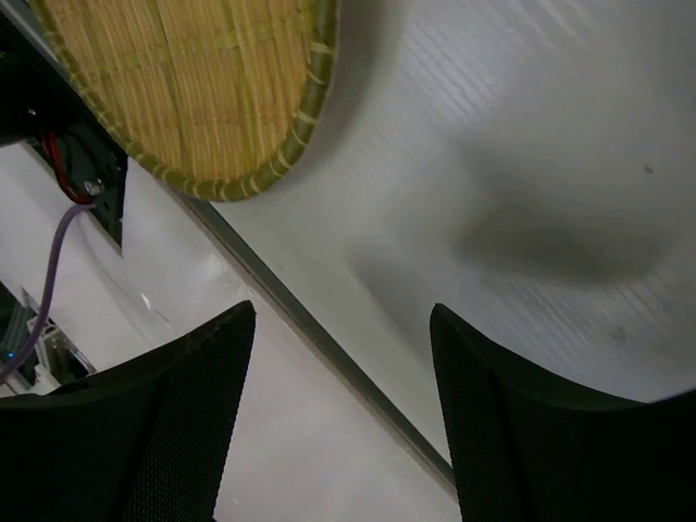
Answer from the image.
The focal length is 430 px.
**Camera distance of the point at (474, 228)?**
14.7 centimetres

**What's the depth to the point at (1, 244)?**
57.0 centimetres

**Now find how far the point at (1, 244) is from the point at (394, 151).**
64.8 centimetres

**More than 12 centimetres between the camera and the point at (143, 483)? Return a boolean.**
False

